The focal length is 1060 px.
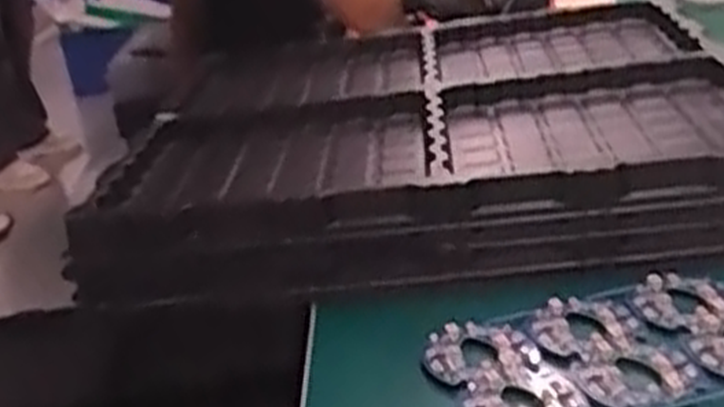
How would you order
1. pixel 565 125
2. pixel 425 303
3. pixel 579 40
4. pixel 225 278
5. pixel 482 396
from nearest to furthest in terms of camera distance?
pixel 482 396 < pixel 425 303 < pixel 225 278 < pixel 565 125 < pixel 579 40

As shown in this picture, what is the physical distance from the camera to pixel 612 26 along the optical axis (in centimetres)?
126.5

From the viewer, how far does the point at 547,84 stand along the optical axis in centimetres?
102.7

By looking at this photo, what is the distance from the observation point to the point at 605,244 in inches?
28.76

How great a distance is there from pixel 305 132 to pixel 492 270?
323mm

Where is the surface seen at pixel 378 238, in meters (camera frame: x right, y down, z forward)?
(0.011, 0.024, 0.726)

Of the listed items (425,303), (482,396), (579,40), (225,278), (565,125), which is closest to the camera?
(482,396)

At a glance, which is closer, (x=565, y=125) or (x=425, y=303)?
(x=425, y=303)

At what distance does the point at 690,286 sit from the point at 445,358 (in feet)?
0.579

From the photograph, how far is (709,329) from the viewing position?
637 mm

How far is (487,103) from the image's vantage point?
1004 mm

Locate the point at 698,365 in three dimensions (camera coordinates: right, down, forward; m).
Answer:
(0.190, 0.091, 0.601)

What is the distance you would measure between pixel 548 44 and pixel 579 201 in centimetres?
55.4

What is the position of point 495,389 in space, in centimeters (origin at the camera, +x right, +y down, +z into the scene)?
(7.6, 10.6, 60.1)

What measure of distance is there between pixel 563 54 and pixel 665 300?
0.584m

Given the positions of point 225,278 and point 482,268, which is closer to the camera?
point 482,268

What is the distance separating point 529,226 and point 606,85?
33.6 centimetres

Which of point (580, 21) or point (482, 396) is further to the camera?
point (580, 21)

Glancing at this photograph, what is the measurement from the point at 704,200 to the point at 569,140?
192mm

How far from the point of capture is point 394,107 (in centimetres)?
99.4

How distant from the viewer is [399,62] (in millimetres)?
1245

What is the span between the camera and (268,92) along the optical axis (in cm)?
119.0

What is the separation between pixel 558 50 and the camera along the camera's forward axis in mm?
1227
